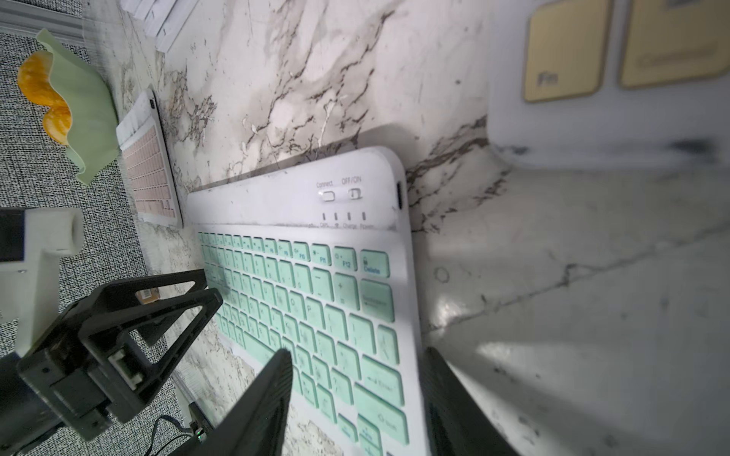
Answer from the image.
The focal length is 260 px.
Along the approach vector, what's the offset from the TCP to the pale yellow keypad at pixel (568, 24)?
0.9 cm
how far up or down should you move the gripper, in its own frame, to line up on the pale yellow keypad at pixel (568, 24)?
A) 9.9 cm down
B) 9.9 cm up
B
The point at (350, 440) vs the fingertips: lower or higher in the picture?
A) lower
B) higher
A
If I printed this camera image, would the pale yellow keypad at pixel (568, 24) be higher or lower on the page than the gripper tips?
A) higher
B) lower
A
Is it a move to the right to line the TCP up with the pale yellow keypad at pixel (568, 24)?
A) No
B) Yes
B
